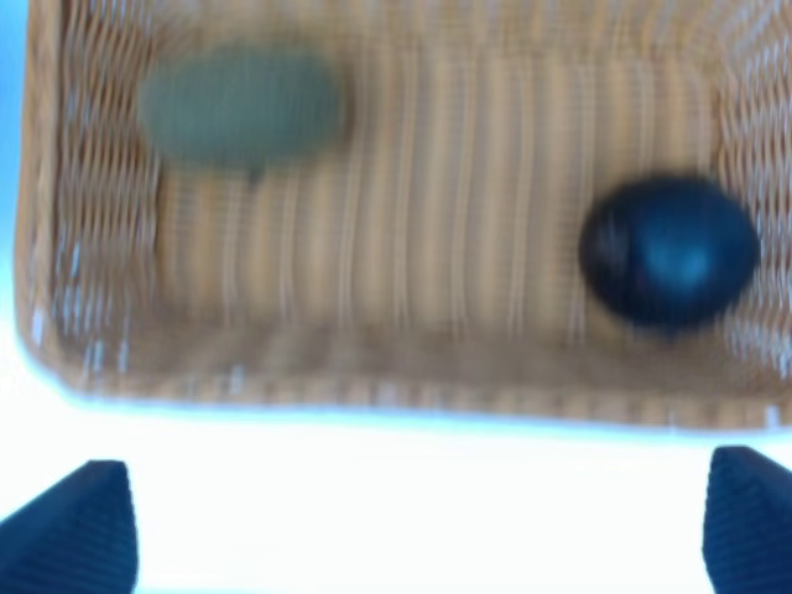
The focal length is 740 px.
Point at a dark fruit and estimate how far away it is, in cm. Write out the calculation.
Pixel: (670, 246)
Opposite edges: (609, 309), (725, 193)
Size in pixels = √((725 − 609)² + (309 − 193)²) = 164 px
Physical size ≈ 6.1 cm
Distance = focal length × physical size / size in pixels = 740 × 6.1 / 164 = 27.5 cm
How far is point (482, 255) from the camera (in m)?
0.316
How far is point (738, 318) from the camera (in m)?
0.302
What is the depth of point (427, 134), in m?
0.319
